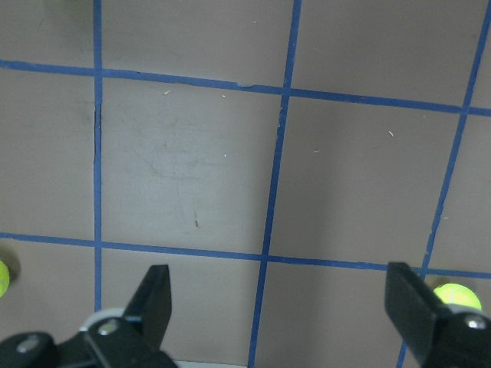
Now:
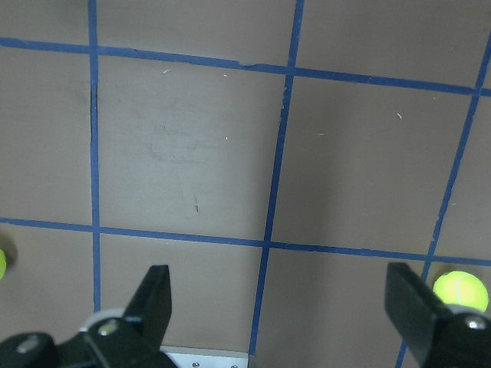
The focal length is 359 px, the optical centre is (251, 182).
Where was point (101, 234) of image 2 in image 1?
[103, 249]
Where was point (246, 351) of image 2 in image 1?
[245, 364]
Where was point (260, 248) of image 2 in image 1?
[258, 262]
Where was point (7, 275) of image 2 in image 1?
[10, 289]
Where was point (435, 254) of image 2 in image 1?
[429, 266]
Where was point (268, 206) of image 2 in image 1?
[266, 221]
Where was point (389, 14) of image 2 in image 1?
[379, 37]
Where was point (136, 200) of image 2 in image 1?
[138, 215]
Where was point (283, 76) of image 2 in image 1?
[279, 96]
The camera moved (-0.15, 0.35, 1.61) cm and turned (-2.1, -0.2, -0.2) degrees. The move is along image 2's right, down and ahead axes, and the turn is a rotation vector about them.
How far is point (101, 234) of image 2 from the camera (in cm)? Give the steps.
Same point in image 1: (103, 249)
Lens distortion: small
Corrected for the turn = (103, 249) rotated by (2.1, 0.2, 0.2) degrees = (105, 235)
Parallax in x = 105 - 101 = 4 px, too small to triangulate
Estimated depth ≈ 50.1 cm
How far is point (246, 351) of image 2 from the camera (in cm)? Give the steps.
Same point in image 1: (245, 364)
Lens distortion: small
Corrected for the turn = (245, 364) rotated by (2.1, 0.2, 0.2) degrees = (246, 348)
Parallax in y = 348 - 351 = -3 px, too small to triangulate
Estimated depth ≈ 56.6 cm
